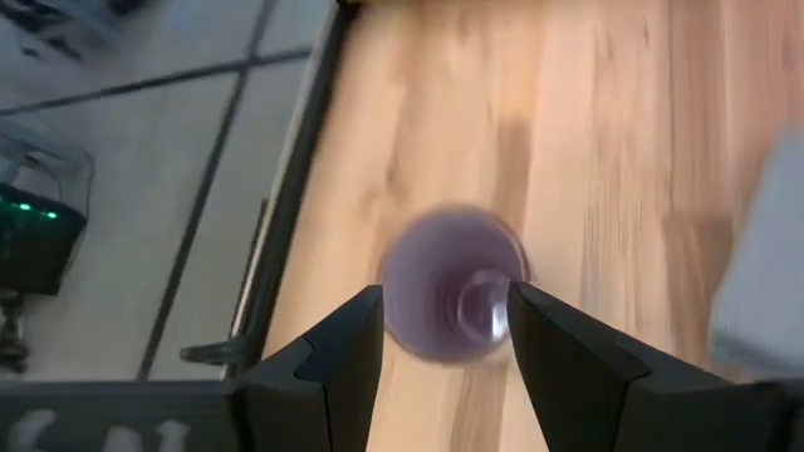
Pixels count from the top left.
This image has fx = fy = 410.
If we only count the gripper's forward direction, how far is the half-hidden purple mug at pixel <456, 261> from the fingertips in mm? Leave out the unit.
123
Is the gripper to the left of the half-hidden purple mug at pixel <456, 261> in the image? Answer yes or no.
yes
